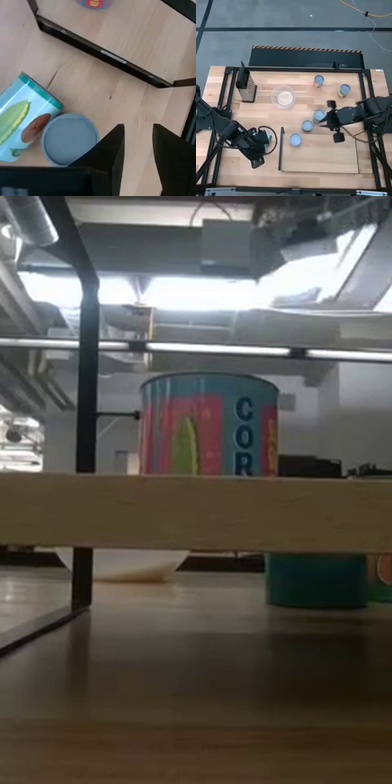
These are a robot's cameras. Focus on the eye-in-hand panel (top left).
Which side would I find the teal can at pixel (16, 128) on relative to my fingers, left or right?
left
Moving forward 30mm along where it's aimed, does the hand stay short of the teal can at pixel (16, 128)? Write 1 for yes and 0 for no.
1
